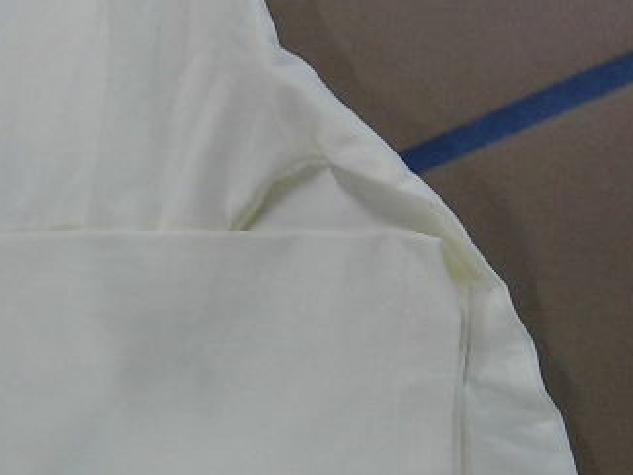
the depth at pixel (30, 153)? Use cm.
Answer:
36.9
Is the gap between the camera and pixel (383, 53) smaller than 10 centimetres? Write 1 for yes and 0 for no.
Answer:
0
Quick one: depth of pixel (378, 341)? Use cm.
Answer:
29.8
Now find how far pixel (383, 53) is from pixel (489, 45). Use cm.
Answer:
3.8
Could you estimate how far pixel (592, 38) is from the camera? Use cm.
Answer:
28.5
How much distance separates the camera from pixel (448, 388)? Use cm.
Answer:
28.5
Range to pixel (489, 45)? Use cm.
Answer:
29.9
